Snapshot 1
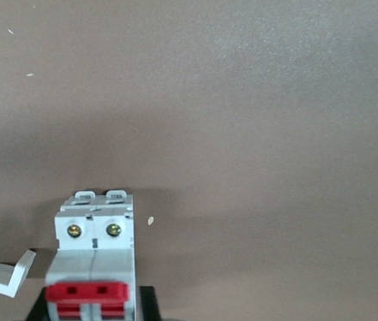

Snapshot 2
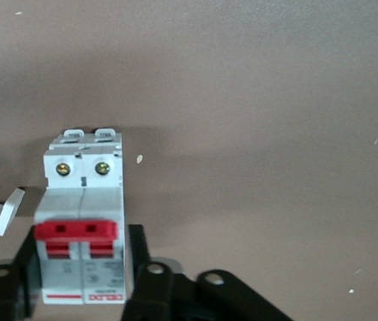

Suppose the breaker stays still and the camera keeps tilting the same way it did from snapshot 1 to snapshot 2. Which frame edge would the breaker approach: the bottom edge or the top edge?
The top edge.
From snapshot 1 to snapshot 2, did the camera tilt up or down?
Down.
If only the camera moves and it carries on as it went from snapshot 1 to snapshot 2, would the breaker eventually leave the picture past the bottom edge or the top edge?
The top edge.
